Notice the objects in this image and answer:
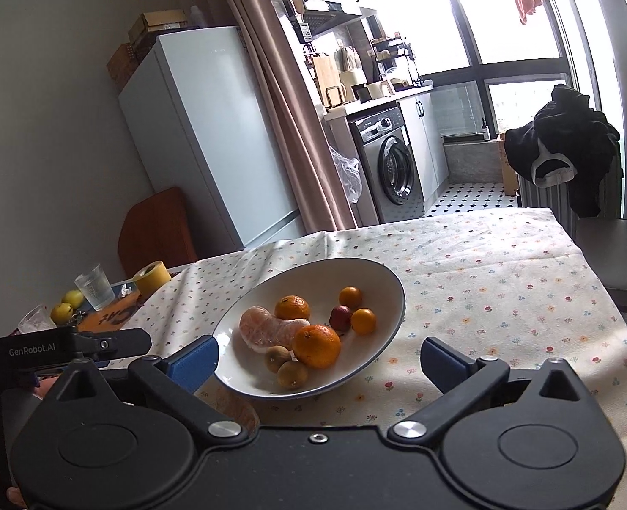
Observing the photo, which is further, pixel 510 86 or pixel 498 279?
pixel 510 86

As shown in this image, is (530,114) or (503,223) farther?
(530,114)

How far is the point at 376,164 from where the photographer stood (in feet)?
5.710

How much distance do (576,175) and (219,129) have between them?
4.181 feet

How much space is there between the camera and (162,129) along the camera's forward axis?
107.9cm

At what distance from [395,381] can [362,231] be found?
1.078 feet

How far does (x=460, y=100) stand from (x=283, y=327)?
110.18 inches

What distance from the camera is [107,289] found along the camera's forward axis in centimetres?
69.4

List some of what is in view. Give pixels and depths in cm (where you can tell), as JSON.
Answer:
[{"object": "dark red fruit", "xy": [340, 317], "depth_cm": 31.1}, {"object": "white bowl", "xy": [387, 280], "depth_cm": 32.2}, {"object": "peeled pomelo segment", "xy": [267, 329], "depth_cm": 32.5}, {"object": "larger orange", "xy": [316, 345], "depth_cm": 27.0}, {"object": "mandarin", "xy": [293, 307], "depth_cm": 33.3}, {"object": "ribbed drinking glass", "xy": [94, 286]}]

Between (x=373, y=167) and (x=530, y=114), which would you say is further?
(x=530, y=114)

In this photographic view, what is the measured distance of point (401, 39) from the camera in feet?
7.231

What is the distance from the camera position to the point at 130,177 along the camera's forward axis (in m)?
1.292

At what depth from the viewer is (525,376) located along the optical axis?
0.072 meters

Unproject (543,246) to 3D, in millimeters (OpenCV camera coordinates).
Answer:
(289, -13, 319)

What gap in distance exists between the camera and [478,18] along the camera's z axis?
174.4cm

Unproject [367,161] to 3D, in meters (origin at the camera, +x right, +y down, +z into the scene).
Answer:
(0.299, -0.522, 1.681)

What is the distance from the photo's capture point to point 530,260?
0.307 meters

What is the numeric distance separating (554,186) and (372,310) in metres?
1.048
